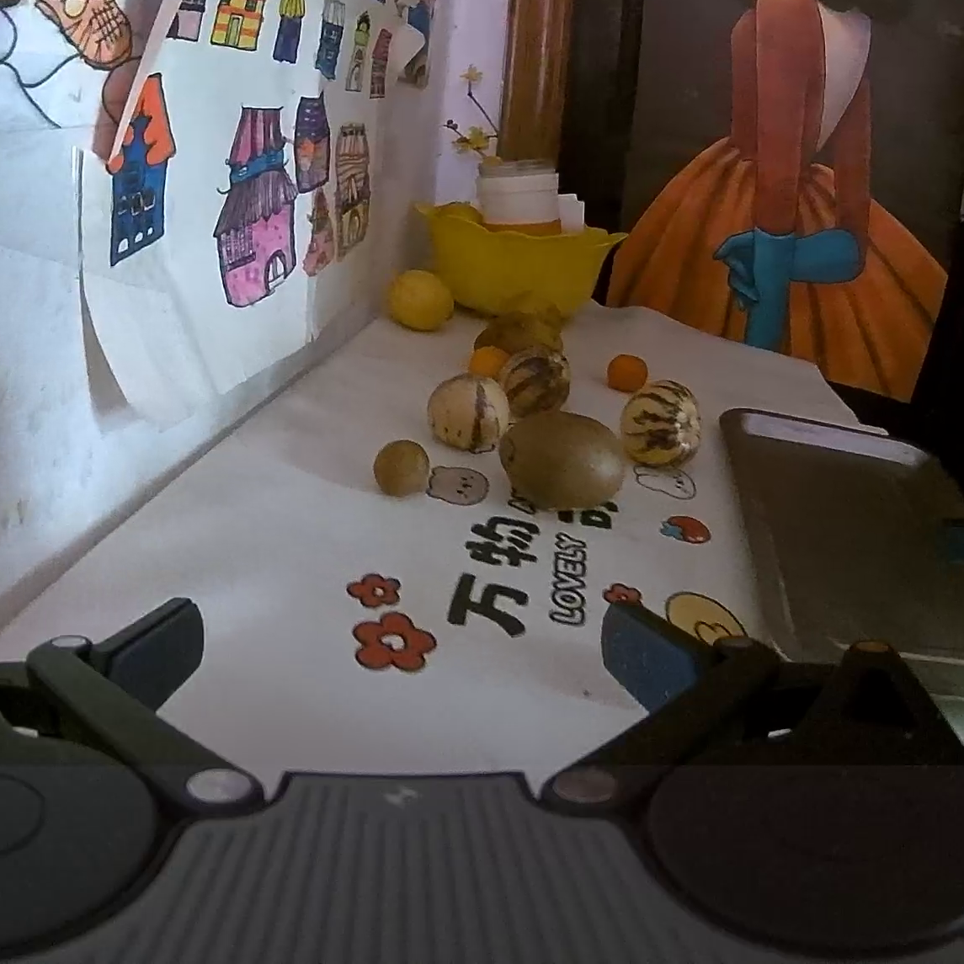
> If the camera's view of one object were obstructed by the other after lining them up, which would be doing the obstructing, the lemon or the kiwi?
The kiwi
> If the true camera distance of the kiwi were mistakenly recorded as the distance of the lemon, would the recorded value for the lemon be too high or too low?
Too low
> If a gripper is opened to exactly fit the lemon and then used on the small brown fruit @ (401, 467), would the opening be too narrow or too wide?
Too wide
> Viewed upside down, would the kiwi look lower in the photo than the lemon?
No
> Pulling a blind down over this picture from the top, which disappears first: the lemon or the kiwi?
The lemon
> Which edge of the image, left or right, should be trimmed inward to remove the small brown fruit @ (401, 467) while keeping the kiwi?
Left
